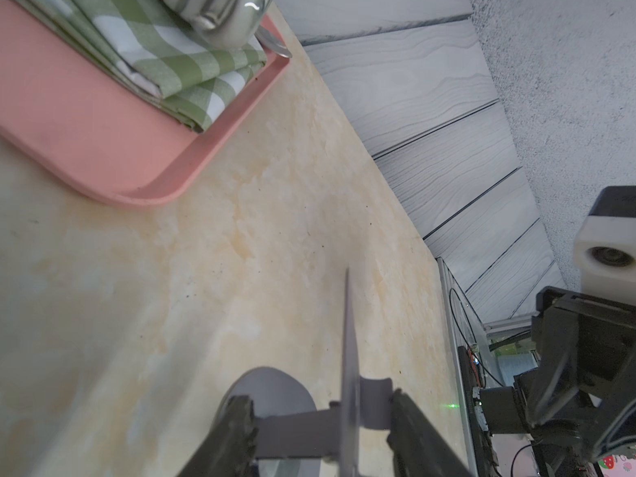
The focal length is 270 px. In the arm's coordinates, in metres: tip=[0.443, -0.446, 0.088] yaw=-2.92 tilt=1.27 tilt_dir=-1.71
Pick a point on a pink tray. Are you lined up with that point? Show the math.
Pink tray: at (109, 143)
Going straight down, the gripper lands at: (273, 409)
Error right in the picture ≈ -0.086 m
Error up in the picture ≈ 0.098 m
Picture right, in the arm's axes = (cos(yaw), sin(yaw)) = (cos(-2.92), sin(-2.92)) = (-0.976, -0.220)
Picture up, in the arm's axes = (-sin(yaw), cos(yaw)) = (0.220, -0.976)
Move = error right × picture right + error up × picture up = -0.086 × (-0.976, -0.220) + 0.098 × (0.220, -0.976) = (0.105, -0.077) m
Goal = tip + move = (0.443, -0.446) + (0.105, -0.077) = (0.548, -0.523) m
Distance to move = √(0.105² + (-0.077)²) = 0.130 m
Lined up (within 0.02 m)? 0.130 ≥ 0.02, so no
